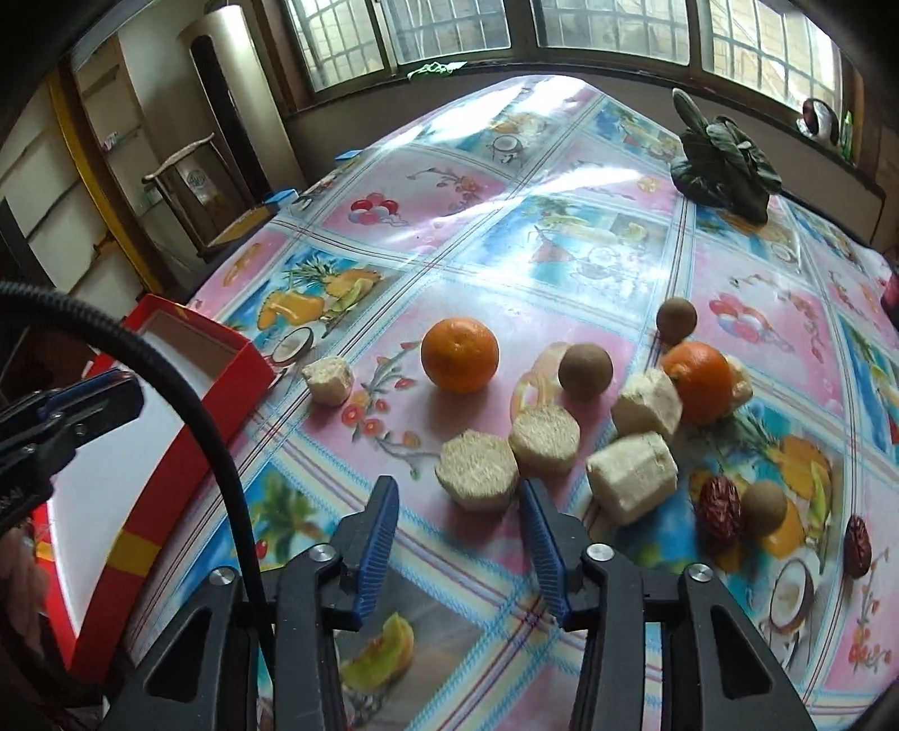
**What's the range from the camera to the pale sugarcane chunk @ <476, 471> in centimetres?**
11.7

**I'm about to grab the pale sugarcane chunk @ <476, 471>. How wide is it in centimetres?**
2.9

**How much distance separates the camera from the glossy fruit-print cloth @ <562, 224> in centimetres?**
22.7

